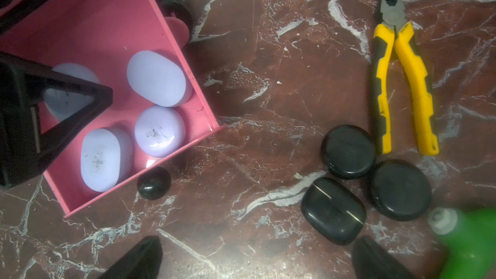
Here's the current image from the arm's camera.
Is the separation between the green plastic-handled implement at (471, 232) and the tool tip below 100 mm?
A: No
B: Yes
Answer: A
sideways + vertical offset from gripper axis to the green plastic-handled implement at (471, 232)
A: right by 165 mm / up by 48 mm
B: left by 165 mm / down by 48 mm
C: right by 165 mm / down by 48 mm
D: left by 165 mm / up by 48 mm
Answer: C
